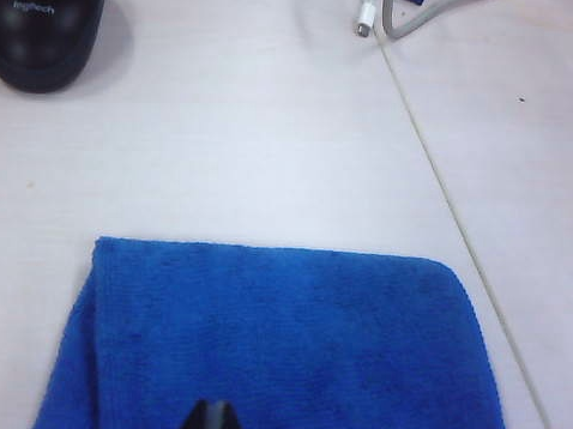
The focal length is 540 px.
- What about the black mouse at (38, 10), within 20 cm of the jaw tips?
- no
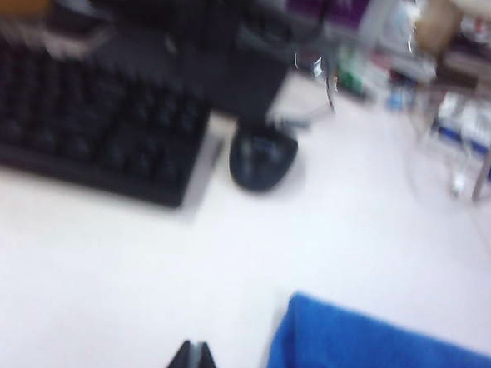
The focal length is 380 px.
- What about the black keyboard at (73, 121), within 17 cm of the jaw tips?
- no
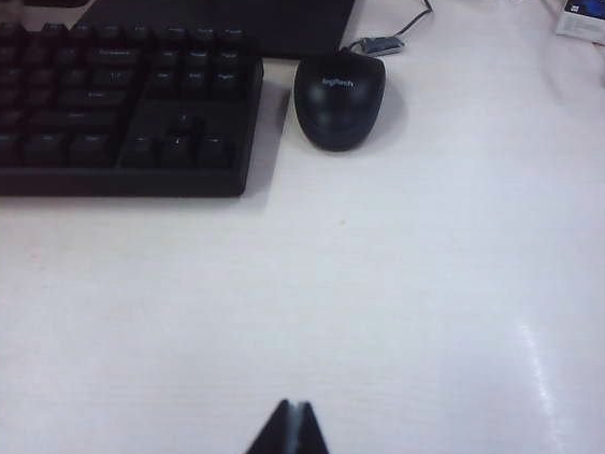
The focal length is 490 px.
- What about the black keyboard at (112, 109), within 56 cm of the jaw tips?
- yes
